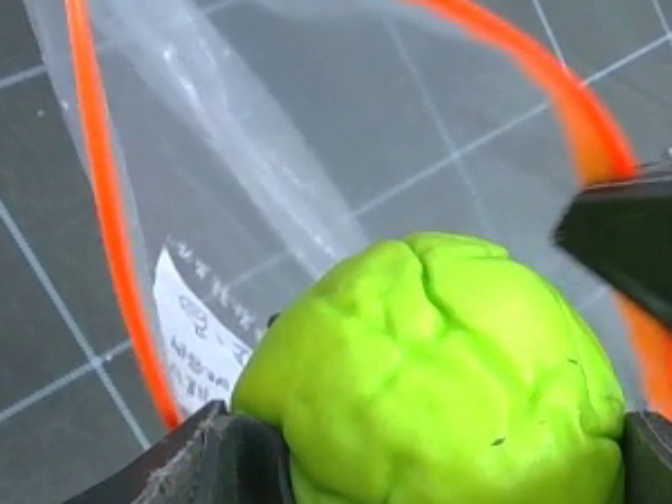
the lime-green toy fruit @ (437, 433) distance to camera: 12.3 cm
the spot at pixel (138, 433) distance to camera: 35.9 cm
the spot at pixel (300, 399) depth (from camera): 13.2 cm
